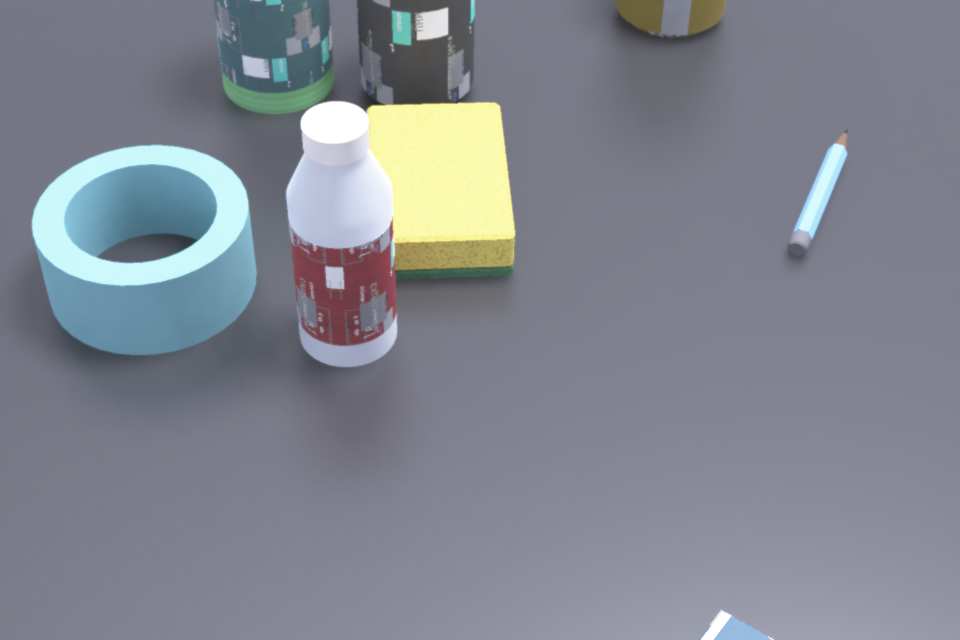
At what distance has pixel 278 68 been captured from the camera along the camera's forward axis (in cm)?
90.1

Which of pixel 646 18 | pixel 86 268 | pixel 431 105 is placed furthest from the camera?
pixel 646 18

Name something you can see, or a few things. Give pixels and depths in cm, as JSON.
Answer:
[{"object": "sponge", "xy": [446, 188], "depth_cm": 83.2}]

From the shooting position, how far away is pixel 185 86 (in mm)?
941

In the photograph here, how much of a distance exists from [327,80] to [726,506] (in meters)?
0.37

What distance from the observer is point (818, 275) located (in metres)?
0.83

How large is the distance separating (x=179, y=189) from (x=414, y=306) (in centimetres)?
13.9

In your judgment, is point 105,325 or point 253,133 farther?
point 253,133

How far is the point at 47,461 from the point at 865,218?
451 mm

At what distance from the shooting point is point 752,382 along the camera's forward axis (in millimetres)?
775

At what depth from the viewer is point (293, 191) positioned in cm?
72.1

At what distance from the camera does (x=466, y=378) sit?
774mm

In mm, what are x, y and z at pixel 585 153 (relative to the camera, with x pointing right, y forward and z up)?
(61, 901, 96)

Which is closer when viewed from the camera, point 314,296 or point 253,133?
point 314,296

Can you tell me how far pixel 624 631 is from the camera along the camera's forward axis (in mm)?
670

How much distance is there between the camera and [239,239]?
778 mm

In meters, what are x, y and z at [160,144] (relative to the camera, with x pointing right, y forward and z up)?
(-0.184, 0.902, 0.101)

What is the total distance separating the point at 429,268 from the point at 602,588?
0.693 feet
